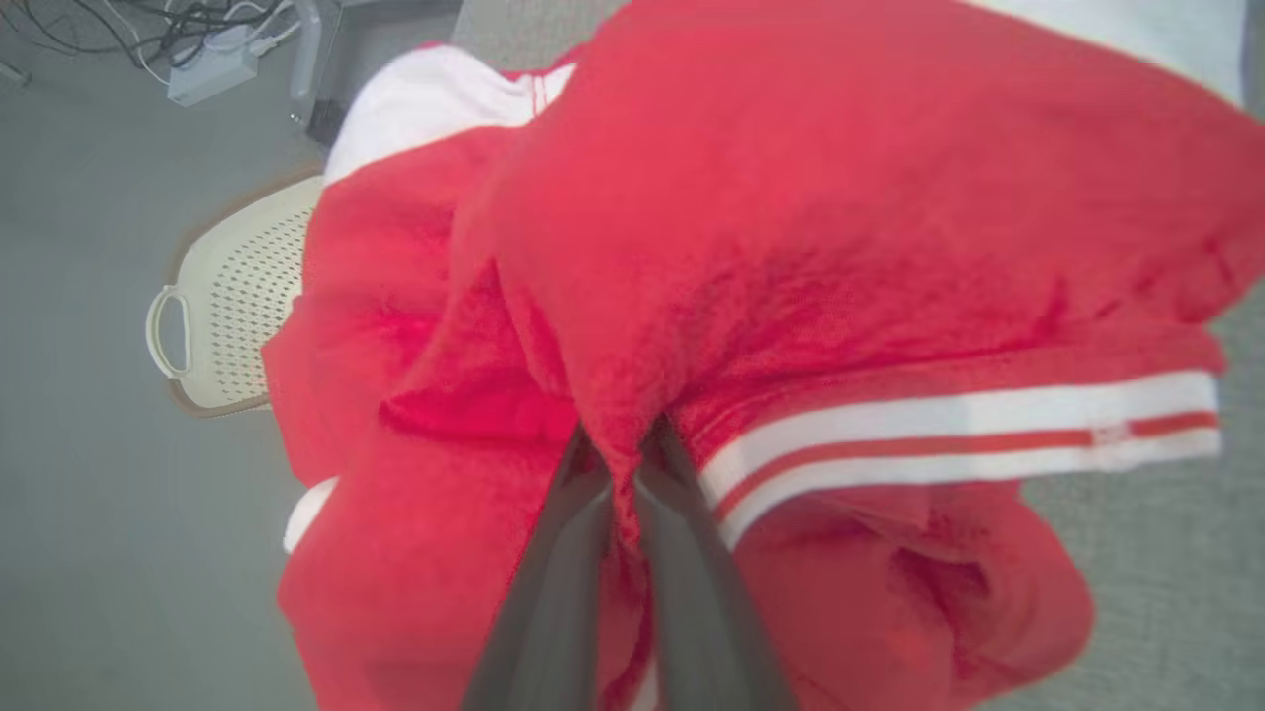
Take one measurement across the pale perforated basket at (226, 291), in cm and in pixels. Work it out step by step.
True size ≈ 25.1 cm
Endpoints: (192, 414), (255, 194)
Size in pixels = √((255 - 192)² + (414 - 194)²) = 229 px
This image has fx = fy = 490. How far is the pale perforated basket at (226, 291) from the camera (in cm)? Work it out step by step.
Distance = focal length × true size / size in pixels = 490 × 25.1 / 229 = 53.7 cm
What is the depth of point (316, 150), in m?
0.689
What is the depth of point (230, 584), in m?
0.586
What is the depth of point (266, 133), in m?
0.720
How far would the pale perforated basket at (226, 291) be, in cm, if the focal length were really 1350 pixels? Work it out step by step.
Distance = focal length × true size / size in pixels = 1350 × 25.1 / 229 = 148.0 cm
